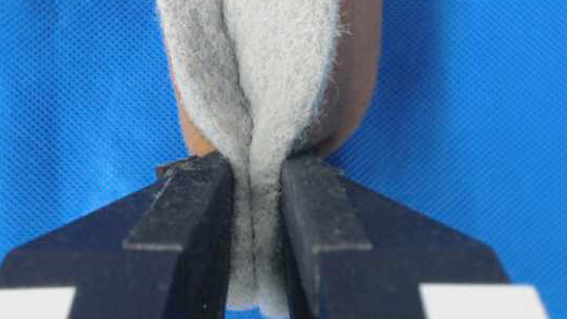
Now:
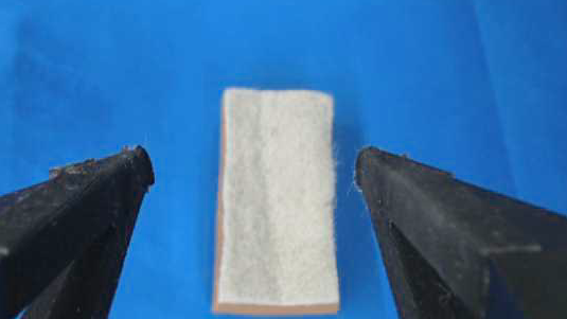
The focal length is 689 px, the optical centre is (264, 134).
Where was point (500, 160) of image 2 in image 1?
out of view
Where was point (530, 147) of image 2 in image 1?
out of view
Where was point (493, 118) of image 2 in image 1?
out of view
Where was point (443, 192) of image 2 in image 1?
on the gripper
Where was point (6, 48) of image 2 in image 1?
out of view
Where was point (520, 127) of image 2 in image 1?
out of view
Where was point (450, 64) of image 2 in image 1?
out of view
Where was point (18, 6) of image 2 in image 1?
out of view
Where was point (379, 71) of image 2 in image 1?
out of view
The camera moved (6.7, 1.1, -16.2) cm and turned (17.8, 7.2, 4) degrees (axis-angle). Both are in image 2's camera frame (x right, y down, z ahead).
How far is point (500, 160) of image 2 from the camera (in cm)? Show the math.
Match in image 1: out of view, so can't triangulate
Depth ≈ 36.7 cm
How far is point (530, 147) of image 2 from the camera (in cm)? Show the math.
Match in image 1: out of view, so can't triangulate
Depth ≈ 37.0 cm
